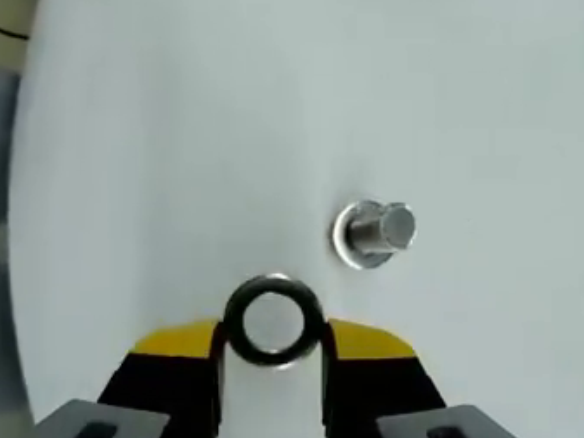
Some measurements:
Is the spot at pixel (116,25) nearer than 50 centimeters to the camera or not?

yes

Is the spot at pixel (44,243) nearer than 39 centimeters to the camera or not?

yes

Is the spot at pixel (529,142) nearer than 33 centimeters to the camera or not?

yes

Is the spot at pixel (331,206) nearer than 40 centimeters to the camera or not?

yes

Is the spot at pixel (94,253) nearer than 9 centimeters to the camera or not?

no

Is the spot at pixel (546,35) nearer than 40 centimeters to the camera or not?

yes

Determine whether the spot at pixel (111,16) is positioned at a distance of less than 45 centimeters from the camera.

yes

